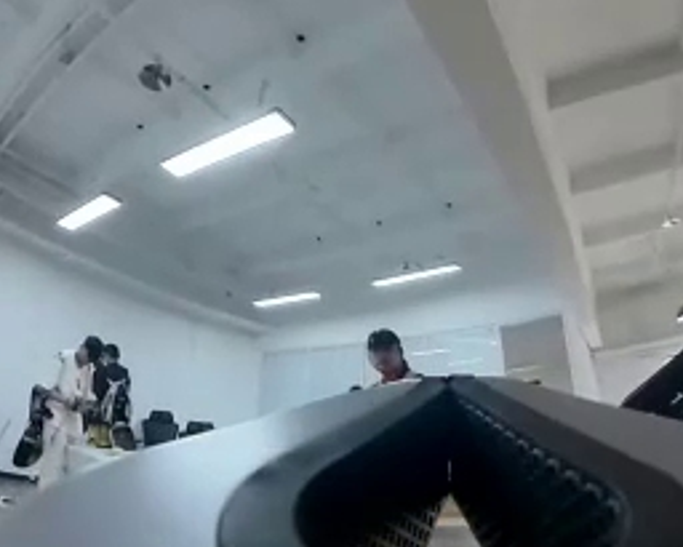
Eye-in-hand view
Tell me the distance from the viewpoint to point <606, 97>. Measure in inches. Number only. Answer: 109
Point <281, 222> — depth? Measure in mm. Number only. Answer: 5641
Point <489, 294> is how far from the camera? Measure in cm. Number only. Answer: 589
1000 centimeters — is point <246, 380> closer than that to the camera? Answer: Yes.
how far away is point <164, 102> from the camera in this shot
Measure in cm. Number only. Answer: 355
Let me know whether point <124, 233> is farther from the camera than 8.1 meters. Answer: No.
